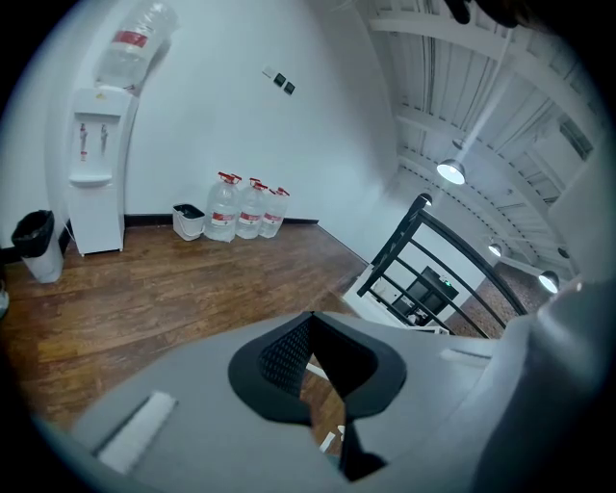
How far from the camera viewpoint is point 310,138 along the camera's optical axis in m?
1.420

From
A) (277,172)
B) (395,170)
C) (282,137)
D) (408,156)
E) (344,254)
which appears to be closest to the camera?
(282,137)

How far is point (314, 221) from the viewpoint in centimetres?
266.1

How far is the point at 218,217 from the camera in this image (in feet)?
3.186

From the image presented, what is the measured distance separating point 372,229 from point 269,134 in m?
4.994

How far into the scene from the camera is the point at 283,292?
3.280 feet

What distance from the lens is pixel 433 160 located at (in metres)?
3.120

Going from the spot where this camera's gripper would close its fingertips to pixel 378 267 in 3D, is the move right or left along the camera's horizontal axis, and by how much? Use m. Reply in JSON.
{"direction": "right", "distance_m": 0.553}

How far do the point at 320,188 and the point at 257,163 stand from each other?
1.133 metres

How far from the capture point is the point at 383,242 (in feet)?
16.675

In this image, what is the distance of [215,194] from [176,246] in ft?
1.516

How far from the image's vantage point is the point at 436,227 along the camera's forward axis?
2.832 ft

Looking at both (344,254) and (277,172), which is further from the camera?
(344,254)

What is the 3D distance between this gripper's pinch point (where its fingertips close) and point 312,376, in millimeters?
786

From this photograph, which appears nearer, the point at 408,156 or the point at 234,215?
the point at 234,215

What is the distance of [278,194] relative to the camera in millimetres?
1388

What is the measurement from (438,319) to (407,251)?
4601 millimetres

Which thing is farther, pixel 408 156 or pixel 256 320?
pixel 408 156

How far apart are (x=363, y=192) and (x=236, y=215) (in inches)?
129.12

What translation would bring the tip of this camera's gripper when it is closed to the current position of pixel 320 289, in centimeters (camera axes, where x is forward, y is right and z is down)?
(111.0, 7.4, 35.2)

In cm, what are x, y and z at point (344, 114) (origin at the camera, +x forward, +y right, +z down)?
(147.3, 42.8, -164.1)

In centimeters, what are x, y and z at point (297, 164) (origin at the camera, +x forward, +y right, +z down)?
(155.3, -14.5, -90.4)

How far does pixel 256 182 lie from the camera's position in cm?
115.8

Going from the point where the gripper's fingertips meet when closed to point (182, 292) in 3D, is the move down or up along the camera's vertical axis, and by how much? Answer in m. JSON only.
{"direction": "down", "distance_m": 0.211}

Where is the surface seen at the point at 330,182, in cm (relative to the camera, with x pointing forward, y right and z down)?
(224.5, 32.5, -97.5)

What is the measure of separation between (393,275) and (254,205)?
17.117ft

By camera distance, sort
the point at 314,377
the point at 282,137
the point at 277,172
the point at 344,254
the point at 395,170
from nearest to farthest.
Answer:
1. the point at 314,377
2. the point at 282,137
3. the point at 277,172
4. the point at 344,254
5. the point at 395,170
